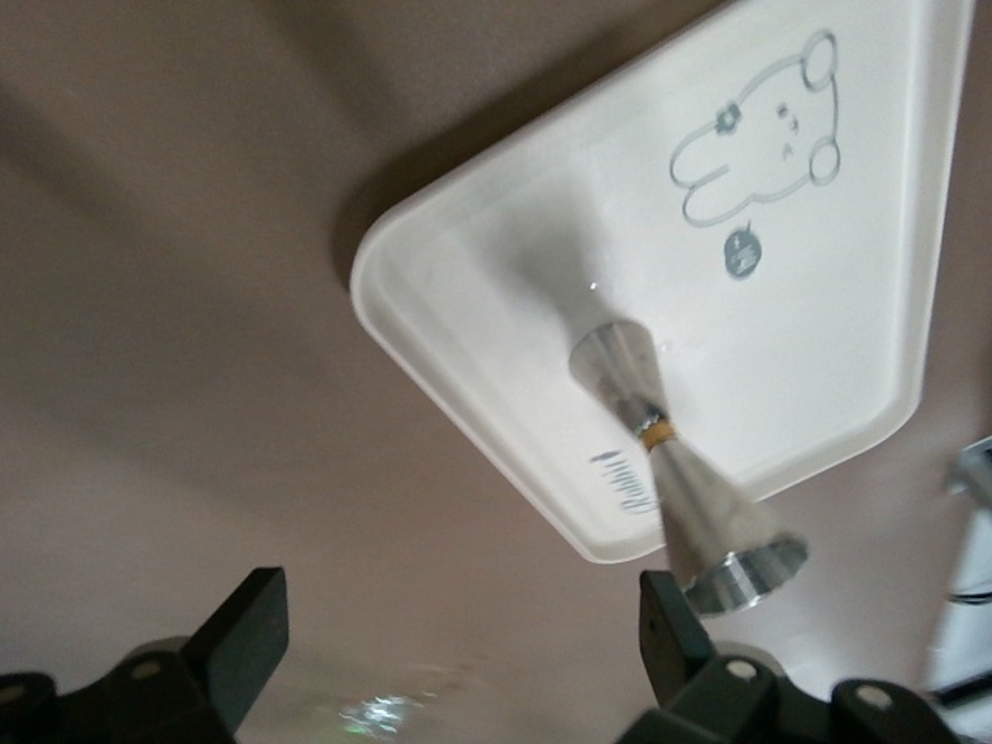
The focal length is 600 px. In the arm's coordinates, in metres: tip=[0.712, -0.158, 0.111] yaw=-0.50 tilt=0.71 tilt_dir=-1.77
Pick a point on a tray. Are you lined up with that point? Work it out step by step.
Tray: at (467, 334)
Spot straight below the gripper: (406, 361)
Gap right in the image: about 0.026 m
Gap up in the image: about 0.002 m
Image right, in the arm's axes = (cos(yaw), sin(yaw)) = (cos(-0.50), sin(-0.50)) = (0.878, -0.479)
Image up, in the arm's axes = (-sin(yaw), cos(yaw)) = (0.479, 0.878)
Move = gap right * image right + gap up * image up = 0.026 * (0.878, -0.479) + 0.002 * (0.479, 0.878) = (0.024, -0.011) m
Goal = tip + move = (0.712, -0.158) + (0.024, -0.011) = (0.736, -0.169) m
Length of the move = sqrt(0.024^2 + (-0.011)^2) = 0.026 m
Lined up (within 0.02 m)? 0.026 >= 0.02, so no
